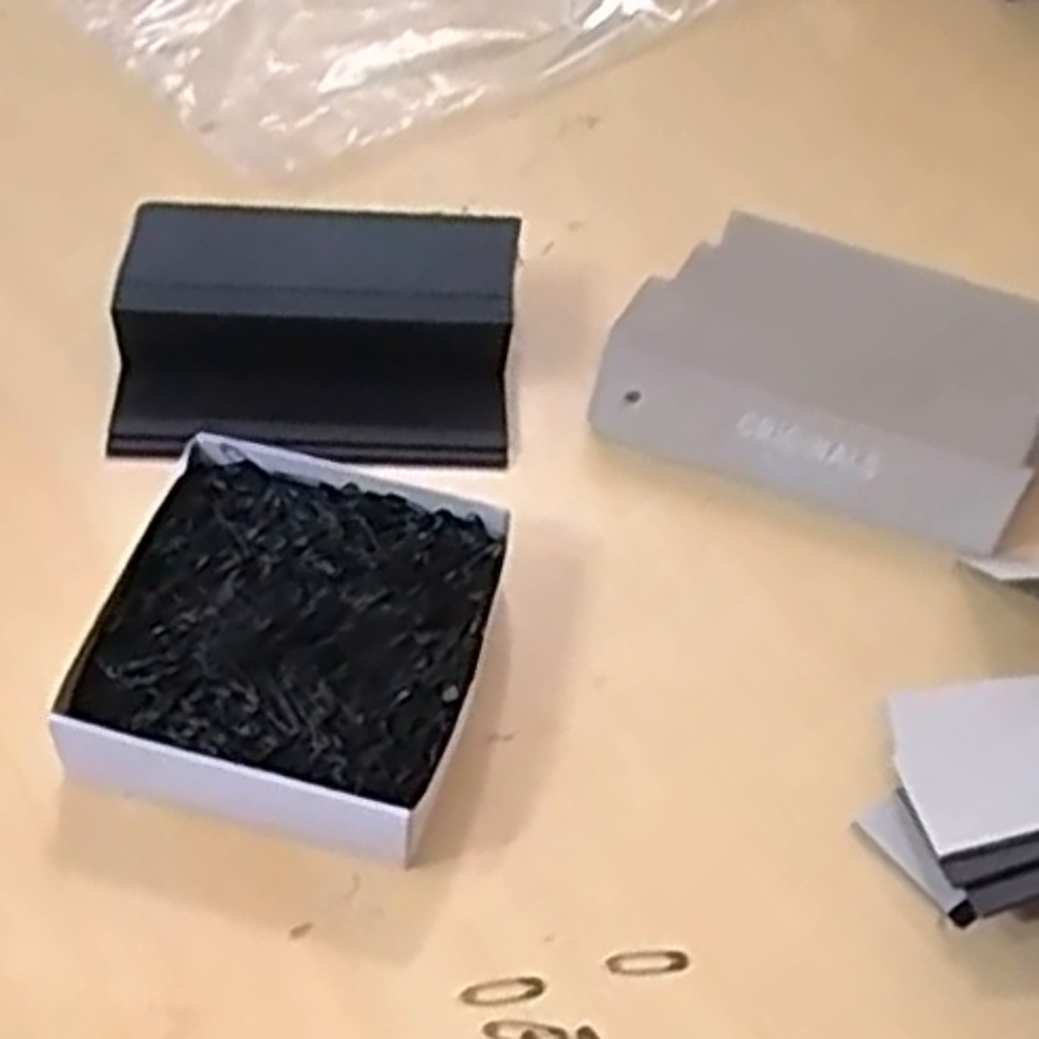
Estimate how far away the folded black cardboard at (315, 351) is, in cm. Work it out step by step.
Endpoints: (112, 327), (511, 343)
True size ~ 12.9 cm
Apparent size = sqrt((511 - 112)**2 + (343 - 327)**2) = 399 px
Focal length ~ 1390 px
Depth = focal length * true size / apparent size = 1390 * 12.9 / 399 = 44.9 cm
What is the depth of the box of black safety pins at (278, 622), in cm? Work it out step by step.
Endpoints: (102, 601), (473, 698)
True size ~ 10.3 cm
Apparent size = sqrt((473 - 102)**2 + (698 - 601)**2) = 383 px
Depth = focal length * true size / apparent size = 1390 * 10.3 / 383 = 37.4 cm
